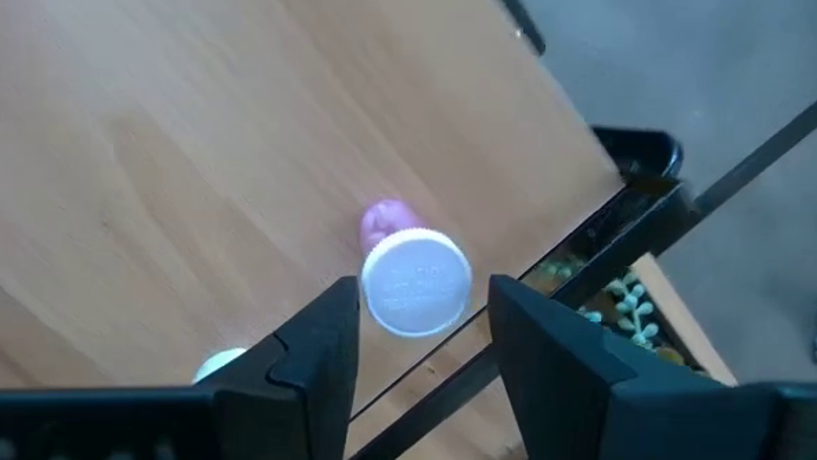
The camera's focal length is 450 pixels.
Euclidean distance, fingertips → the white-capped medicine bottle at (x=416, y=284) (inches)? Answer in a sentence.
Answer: The separation between the fingertips and the white-capped medicine bottle at (x=416, y=284) measures 0.3 inches.
